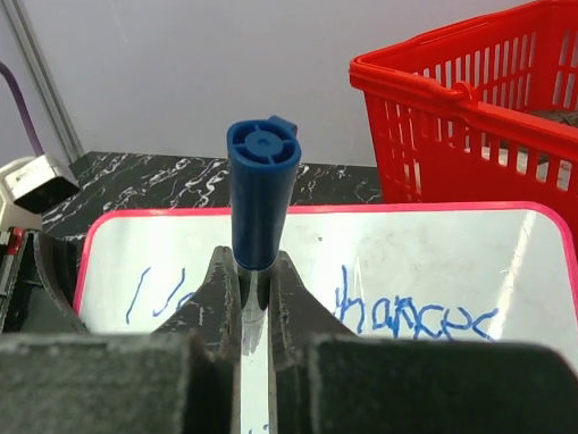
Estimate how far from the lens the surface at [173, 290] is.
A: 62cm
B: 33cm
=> B
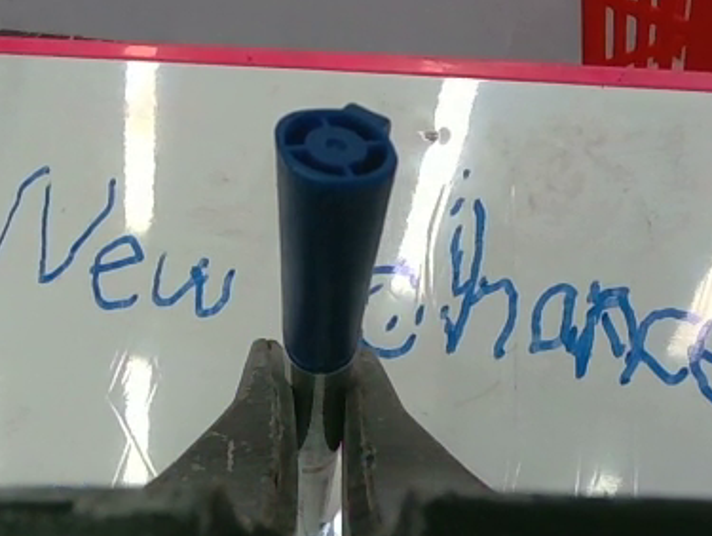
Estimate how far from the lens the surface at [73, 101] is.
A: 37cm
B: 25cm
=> B
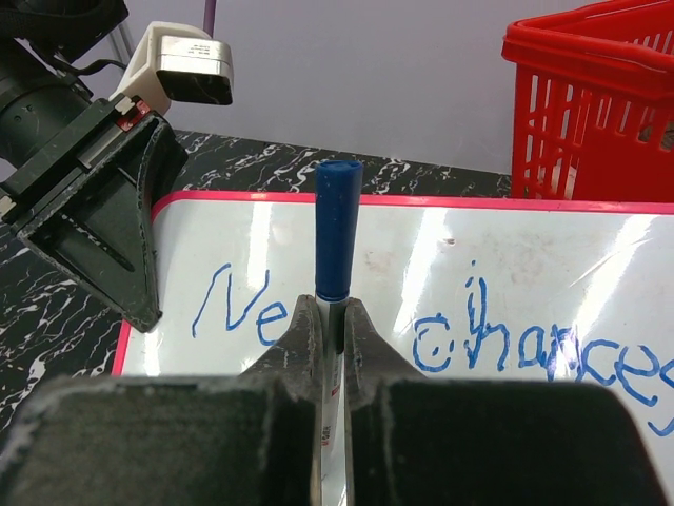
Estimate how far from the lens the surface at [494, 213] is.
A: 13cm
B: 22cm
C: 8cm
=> B
